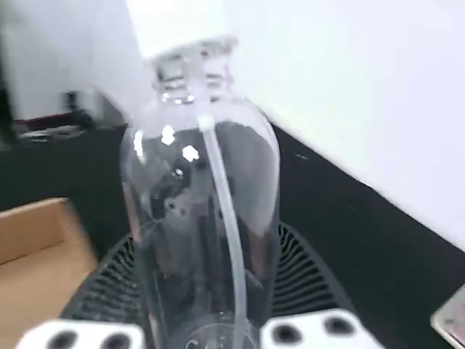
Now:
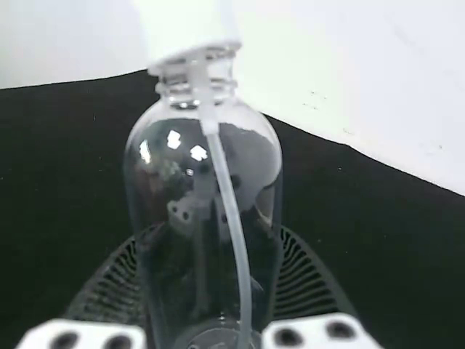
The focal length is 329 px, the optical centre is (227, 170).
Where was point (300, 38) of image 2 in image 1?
[345, 101]
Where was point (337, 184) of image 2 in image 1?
[353, 224]
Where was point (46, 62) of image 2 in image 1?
[138, 71]
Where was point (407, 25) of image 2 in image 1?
[425, 110]
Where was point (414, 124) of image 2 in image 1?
[423, 180]
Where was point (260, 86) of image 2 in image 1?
[310, 128]
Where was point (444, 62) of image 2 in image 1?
[450, 142]
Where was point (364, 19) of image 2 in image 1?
[394, 99]
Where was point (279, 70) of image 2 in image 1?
[326, 119]
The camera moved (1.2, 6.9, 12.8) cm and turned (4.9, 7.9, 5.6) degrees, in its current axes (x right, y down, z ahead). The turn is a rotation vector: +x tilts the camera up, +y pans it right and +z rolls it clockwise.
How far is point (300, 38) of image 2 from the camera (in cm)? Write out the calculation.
In image 1: (345, 101)
Lens distortion: small
Without the rotation = (345, 101) rotated by (-4.9, -7.9, -5.6) degrees = (289, 123)
Shift in y = 123 - 38 = 85 px
Pixels from centre = 123 - 170 = -47 px
Depth = (focal length * move down - pixels from centre * move ahead) / shift = (329 * 6.9 - (-47) * 12.8) / 85 = (2270.1 - (-601.6)) / 85 = 2871.7 / 85 = 33.8 cm
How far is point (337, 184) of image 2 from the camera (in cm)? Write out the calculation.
In image 1: (353, 224)
Lens distortion: small
Without the rotation = (353, 224) rotated by (-4.9, -7.9, -5.6) degrees = (311, 240)
Shift in y = 240 - 184 = 56 px
Pixels from centre = 240 - 170 = 70 px
Depth = (focal length * move down - pixels from centre * move ahead) / shift = (329 * 6.9 - 70 * 12.8) / 56 = (2270.1 - 896) / 56 = 1374.1 / 56 = 24.5 cm
